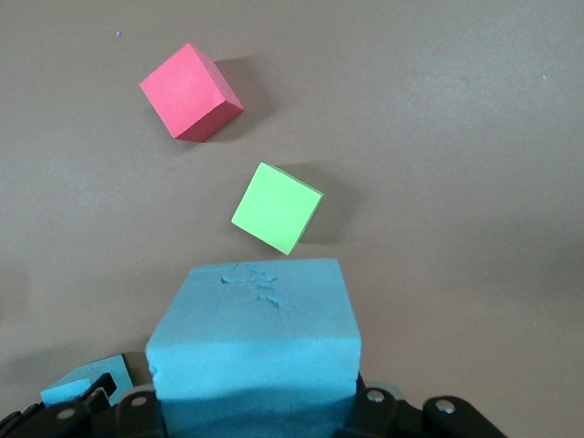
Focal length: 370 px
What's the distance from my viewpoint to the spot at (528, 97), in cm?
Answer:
About 33.3 cm.
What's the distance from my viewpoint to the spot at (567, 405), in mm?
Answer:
About 361 mm.
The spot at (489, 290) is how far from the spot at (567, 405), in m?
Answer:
About 0.136 m.
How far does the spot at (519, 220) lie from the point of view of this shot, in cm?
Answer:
About 34.7 cm.
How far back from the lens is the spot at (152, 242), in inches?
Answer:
About 16.4 in.
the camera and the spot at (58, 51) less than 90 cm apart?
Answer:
Yep.
